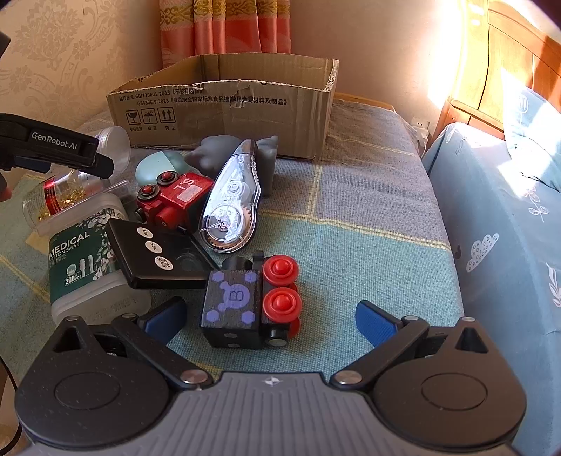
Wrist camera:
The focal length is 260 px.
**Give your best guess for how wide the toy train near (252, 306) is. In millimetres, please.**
about 49 mm

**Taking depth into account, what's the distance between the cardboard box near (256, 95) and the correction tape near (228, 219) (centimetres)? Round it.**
about 12 cm

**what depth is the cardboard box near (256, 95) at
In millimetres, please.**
about 211 mm

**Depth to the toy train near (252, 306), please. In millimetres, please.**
about 125 mm

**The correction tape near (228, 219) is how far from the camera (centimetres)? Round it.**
about 18 cm

